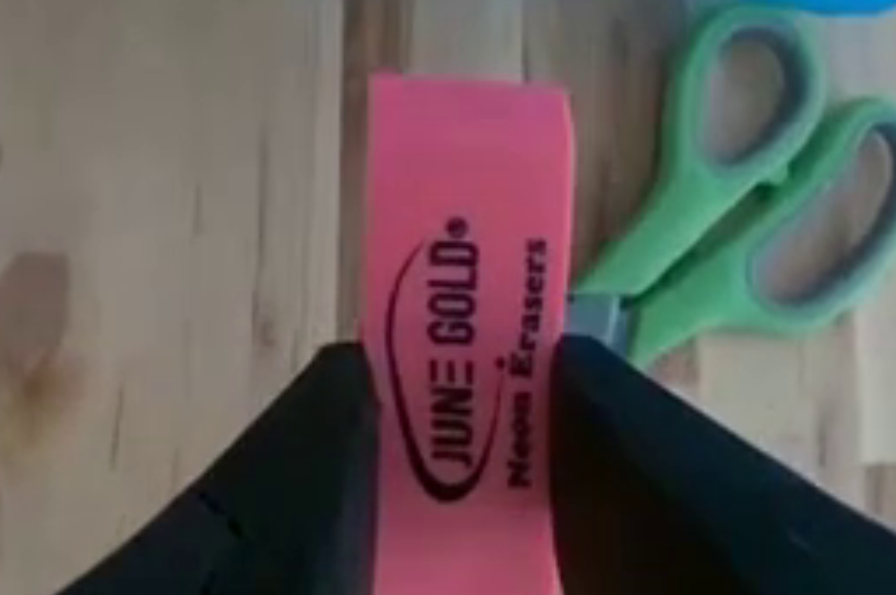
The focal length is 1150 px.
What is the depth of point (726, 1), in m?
0.288
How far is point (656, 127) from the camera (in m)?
0.278
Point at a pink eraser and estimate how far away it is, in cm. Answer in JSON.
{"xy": [470, 316], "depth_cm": 10.0}
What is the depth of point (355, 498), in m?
0.077
